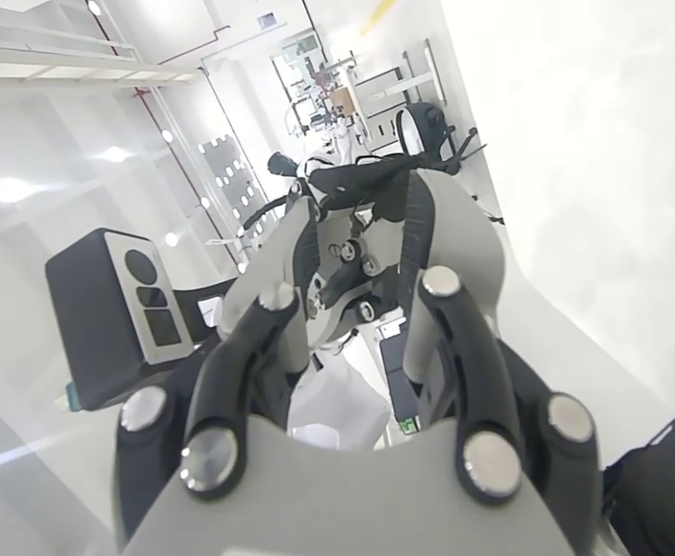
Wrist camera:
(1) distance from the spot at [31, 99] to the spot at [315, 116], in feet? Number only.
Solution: 13.0
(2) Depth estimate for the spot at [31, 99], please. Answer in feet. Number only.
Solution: 15.5
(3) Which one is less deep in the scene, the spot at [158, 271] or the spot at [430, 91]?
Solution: spot at [158, 271]
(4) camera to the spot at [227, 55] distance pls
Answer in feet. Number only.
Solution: 19.8
